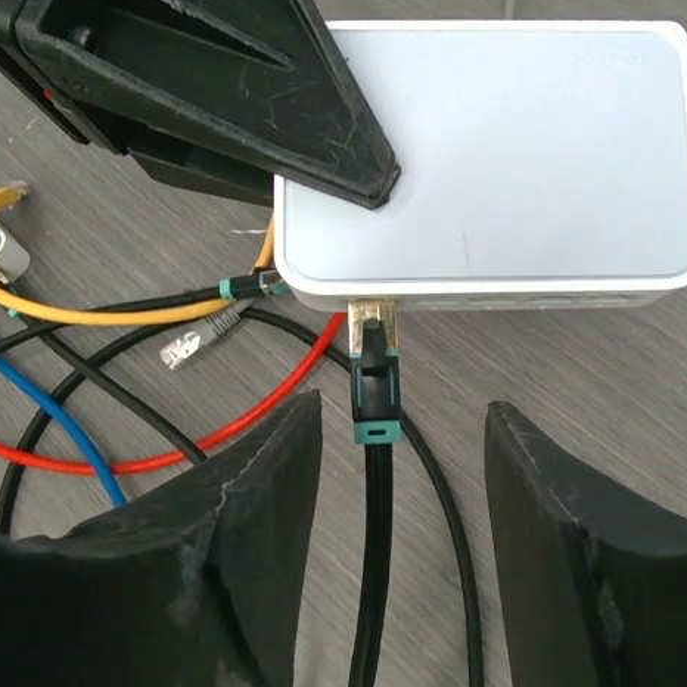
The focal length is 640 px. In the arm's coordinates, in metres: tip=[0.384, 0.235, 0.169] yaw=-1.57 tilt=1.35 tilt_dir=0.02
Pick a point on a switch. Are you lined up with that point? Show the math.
Switch: pixel (488, 143)
Spot straight below the gripper: (395, 410)
Gap right in the image ≈ 0.024 m
Gap up in the image ≈ 0.059 m
Image right, in the arm's axes = (cos(yaw), sin(yaw)) = (cos(-1.57), sin(-1.57)) = (0.001, -1.000)
Image up, in the arm's axes = (-sin(yaw), cos(yaw)) = (1.000, 0.001)
Move = gap right · image right + gap up · image up = 0.024 · (0.001, -1.000) + 0.059 · (1.000, 0.001) = (0.059, -0.024) m
Goal = tip + move = (0.384, 0.235) + (0.059, -0.024) = (0.443, 0.211) m
Distance to move = √(0.059² + (-0.024)²) = 0.064 m
Lined up (within 0.02 m)? 0.064 ≥ 0.02, so no
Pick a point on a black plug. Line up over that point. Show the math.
Black plug: pixel (372, 379)
Spot straight below the gripper: (395, 410)
Gap right in the image ≈ -0.006 m
Gap up in the image ≈ 0.007 m
Image right, in the arm's axes = (cos(yaw), sin(yaw)) = (cos(-1.57), sin(-1.57)) = (0.001, -1.000)
Image up, in the arm's axes = (-sin(yaw), cos(yaw)) = (1.000, 0.001)
Move = gap right · image right + gap up · image up = -0.006 · (0.001, -1.000) + 0.007 · (1.000, 0.001) = (0.007, 0.006) m
Goal = tip + move = (0.384, 0.235) + (0.007, 0.006) = (0.391, 0.241) m
Distance to move = √(0.007² + 0.006²) = 0.009 m
Already lined up (within 0.02 m)? 0.009 < 0.02, so yes
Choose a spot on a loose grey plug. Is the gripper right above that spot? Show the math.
Loose grey plug: pixel (192, 344)
Spot straight below the gripper: (395, 410)
Gap right in the image ≈ -0.122 m
Gap up in the image ≈ 0.092 m
Image right, in the arm's axes = (cos(yaw), sin(yaw)) = (cos(-1.57), sin(-1.57)) = (0.001, -1.000)
Image up, in the arm's axes = (-sin(yaw), cos(yaw)) = (1.000, 0.001)
Move = gap right · image right + gap up · image up = -0.122 · (0.001, -1.000) + 0.092 · (1.000, 0.001) = (0.092, 0.122) m
Goal = tip + move = (0.384, 0.235) + (0.092, 0.122) = (0.476, 0.357) m
Distance to move = √(0.092² + 0.122²) = 0.153 m
Lined up (within 0.02 m)? 0.153 ≥ 0.02, so no
